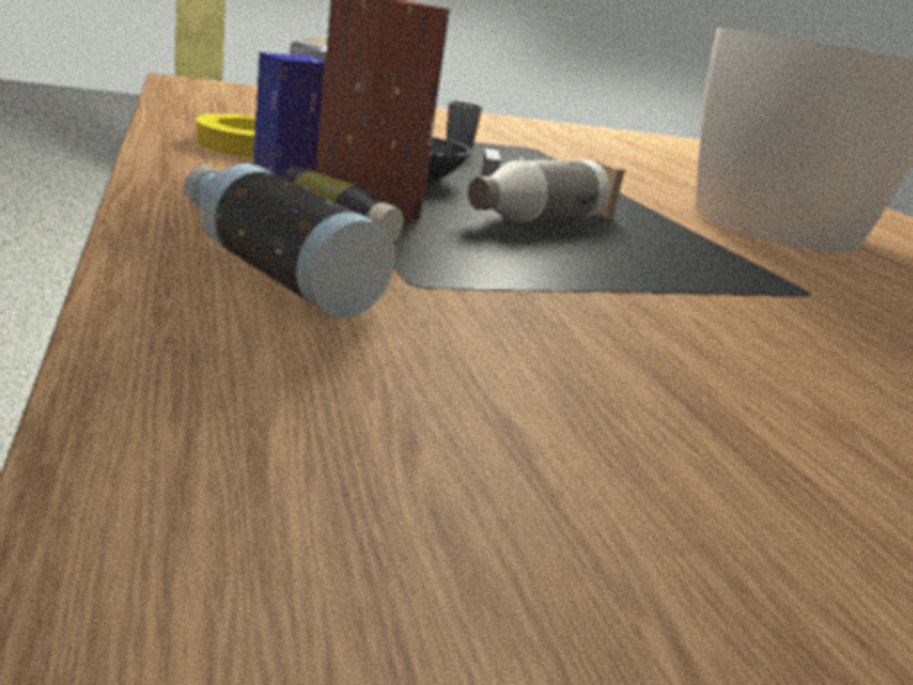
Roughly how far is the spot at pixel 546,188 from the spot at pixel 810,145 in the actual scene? 0.284 metres
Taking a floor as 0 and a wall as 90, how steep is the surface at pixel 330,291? 90 degrees
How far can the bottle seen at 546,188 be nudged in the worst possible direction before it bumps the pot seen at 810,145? 0.161 metres
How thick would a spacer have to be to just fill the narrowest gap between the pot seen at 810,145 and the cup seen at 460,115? 0.274 metres
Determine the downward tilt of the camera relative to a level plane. 24 degrees
